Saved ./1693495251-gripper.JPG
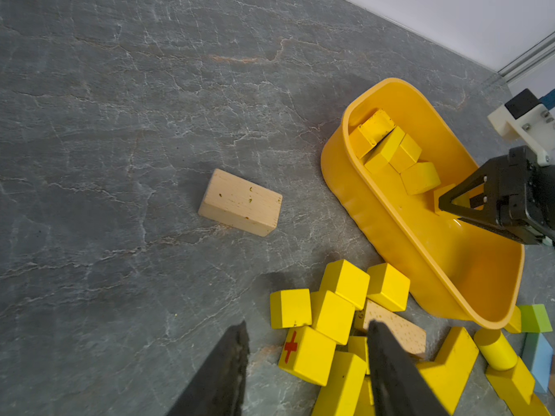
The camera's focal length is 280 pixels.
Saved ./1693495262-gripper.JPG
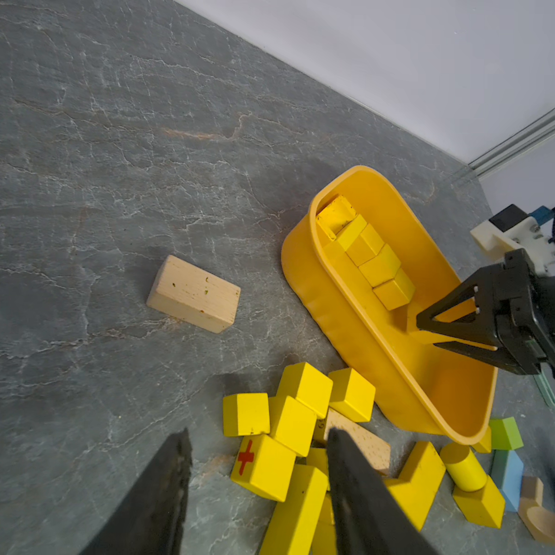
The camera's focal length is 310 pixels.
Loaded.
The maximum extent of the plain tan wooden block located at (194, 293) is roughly 2.4 inches.
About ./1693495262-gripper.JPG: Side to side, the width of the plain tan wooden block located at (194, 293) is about 1.5 inches.
